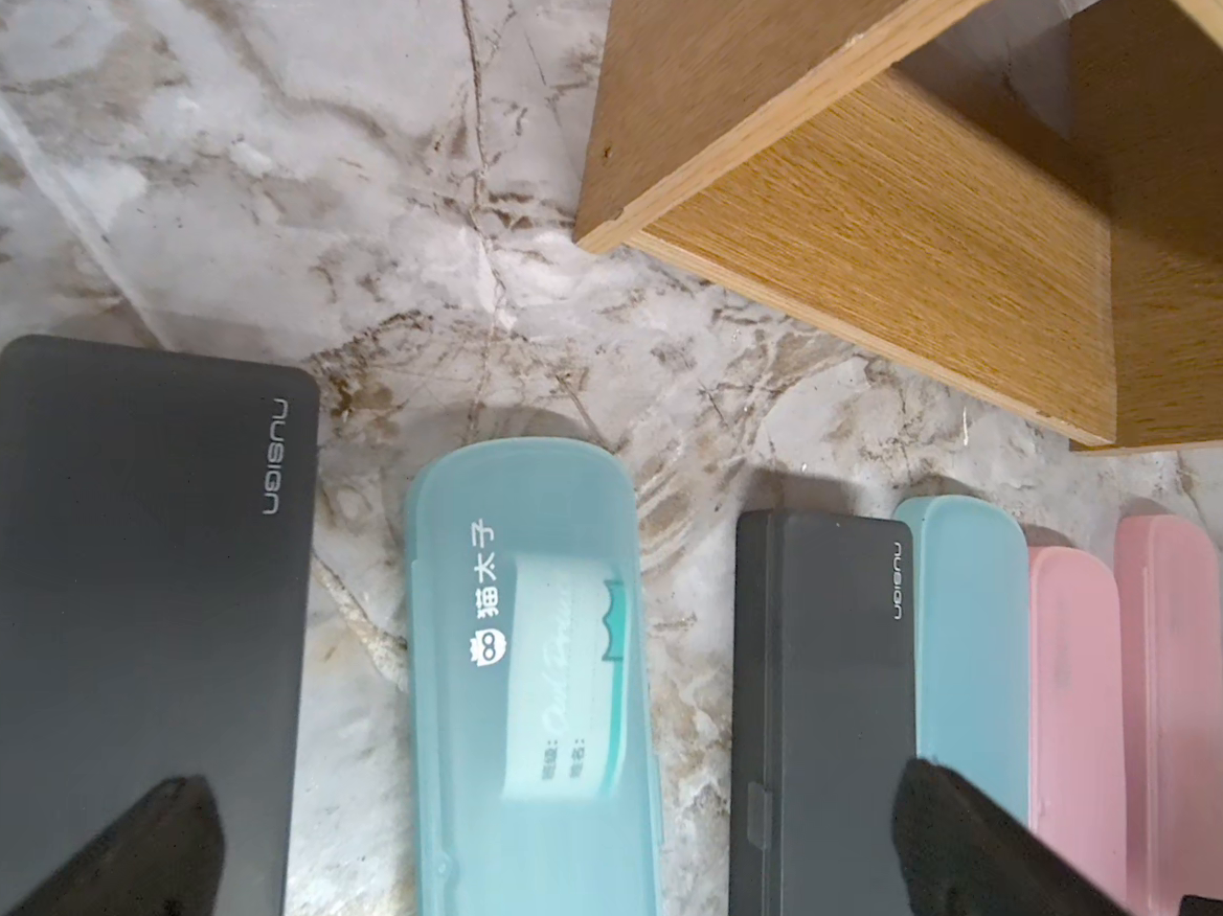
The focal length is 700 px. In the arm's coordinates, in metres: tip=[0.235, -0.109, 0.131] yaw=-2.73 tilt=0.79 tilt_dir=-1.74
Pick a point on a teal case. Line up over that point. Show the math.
Teal case: pixel (539, 786)
Where the gripper would land: (353, 666)
Offset right in the picture ~ 0.049 m
Offset up in the picture ~ -0.032 m
Picture right, in the arm's axes = (cos(yaw), sin(yaw)) = (cos(-2.73), sin(-2.73)) = (-0.916, -0.400)
Picture up, in the arm's axes = (-sin(yaw), cos(yaw)) = (0.400, -0.916)
Move = offset right * picture right + offset up * picture up = 0.049 * (-0.916, -0.400) + (-0.032) * (0.400, -0.916) = (-0.058, 0.010) m
Goal = tip + move = (0.235, -0.109) + (-0.058, 0.010) = (0.177, -0.099) m
Length of the move = sqrt((-0.058)**2 + 0.010**2) = 0.059 m
Already lined up (within 0.02 m)? 0.059 >= 0.02, so no
